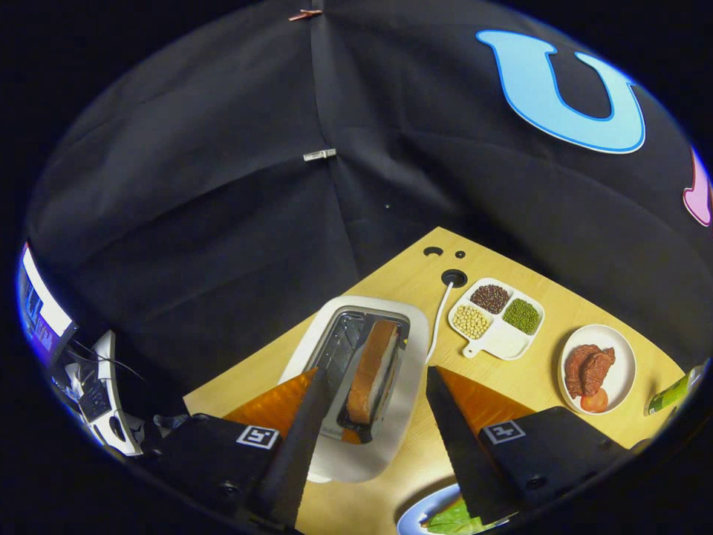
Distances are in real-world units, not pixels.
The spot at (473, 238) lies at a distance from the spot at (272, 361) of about 22.9 inches.
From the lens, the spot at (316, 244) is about 32.9 inches away.
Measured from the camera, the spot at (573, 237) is 13.8 inches away.
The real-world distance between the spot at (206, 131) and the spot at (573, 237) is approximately 35.3 inches.
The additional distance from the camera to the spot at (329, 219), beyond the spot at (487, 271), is 14.1 inches.
